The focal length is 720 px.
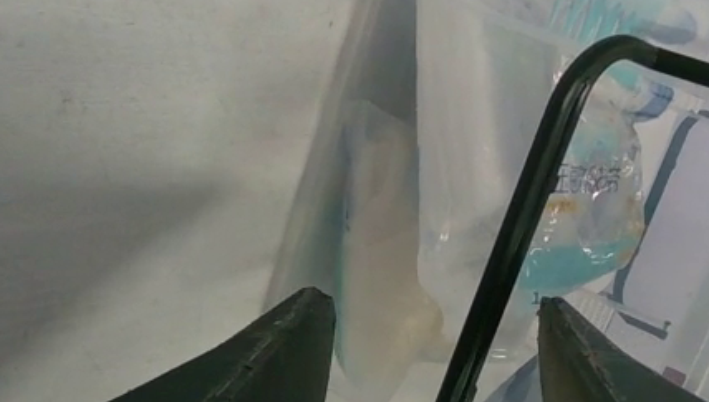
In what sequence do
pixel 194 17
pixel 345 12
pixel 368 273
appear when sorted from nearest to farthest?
pixel 194 17, pixel 345 12, pixel 368 273

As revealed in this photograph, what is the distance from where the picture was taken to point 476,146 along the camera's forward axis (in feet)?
0.629

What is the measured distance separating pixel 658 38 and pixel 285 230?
108 mm

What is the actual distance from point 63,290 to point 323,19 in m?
0.084

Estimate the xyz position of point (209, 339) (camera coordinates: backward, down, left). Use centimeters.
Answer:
(-19.1, 3.6, 3.7)

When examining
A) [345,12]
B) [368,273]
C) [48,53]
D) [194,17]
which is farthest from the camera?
[368,273]

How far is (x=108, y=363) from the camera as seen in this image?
163 mm

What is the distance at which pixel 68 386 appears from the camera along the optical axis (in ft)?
0.511

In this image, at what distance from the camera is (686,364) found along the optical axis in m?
0.133

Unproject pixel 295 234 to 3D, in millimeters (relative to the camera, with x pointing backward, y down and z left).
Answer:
(-206, 10, 16)

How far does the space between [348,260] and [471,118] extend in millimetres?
58

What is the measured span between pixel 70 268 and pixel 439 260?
3.61 inches

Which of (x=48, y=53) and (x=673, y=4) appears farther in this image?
(x=673, y=4)

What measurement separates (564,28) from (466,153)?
0.041 metres

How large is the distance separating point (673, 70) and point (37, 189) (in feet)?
0.392

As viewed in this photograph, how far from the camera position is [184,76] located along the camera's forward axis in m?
0.149

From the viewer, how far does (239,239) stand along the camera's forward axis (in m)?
0.185

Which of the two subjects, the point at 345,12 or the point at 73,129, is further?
the point at 345,12

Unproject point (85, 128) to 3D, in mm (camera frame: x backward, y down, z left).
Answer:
(-134, -13, 47)

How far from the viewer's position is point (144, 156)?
14.8cm

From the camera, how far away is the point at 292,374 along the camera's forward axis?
115mm

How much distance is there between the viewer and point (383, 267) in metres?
0.212
